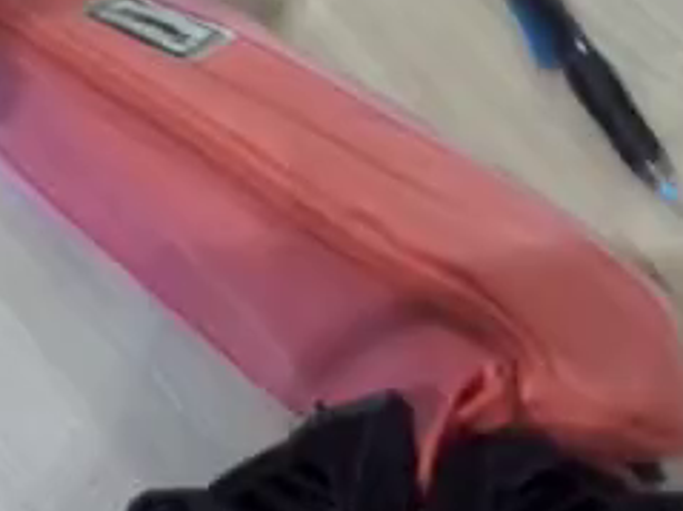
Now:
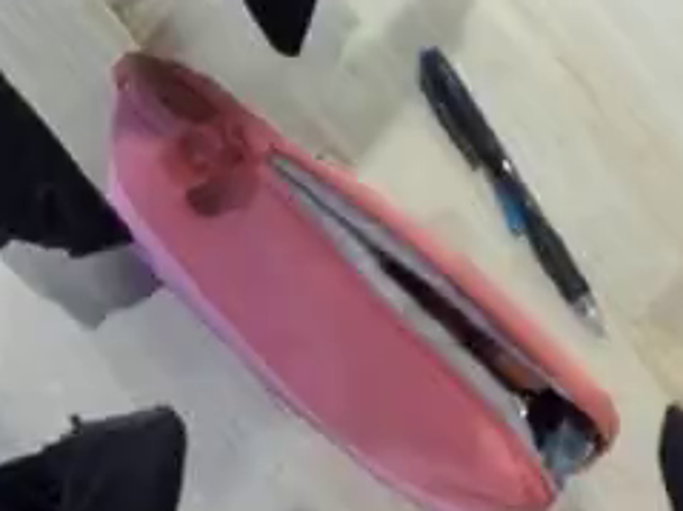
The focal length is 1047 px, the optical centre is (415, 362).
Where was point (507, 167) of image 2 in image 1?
out of view
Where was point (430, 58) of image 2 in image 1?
out of view
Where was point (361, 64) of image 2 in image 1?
out of view
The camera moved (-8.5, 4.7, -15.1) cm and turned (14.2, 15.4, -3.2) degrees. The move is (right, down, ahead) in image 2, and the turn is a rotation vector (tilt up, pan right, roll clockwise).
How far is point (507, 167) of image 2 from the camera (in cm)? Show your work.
In image 1: out of view, so can't triangulate
Estimated depth: about 45.4 cm
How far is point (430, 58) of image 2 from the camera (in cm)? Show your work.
In image 1: out of view, so can't triangulate
Estimated depth: about 45.6 cm
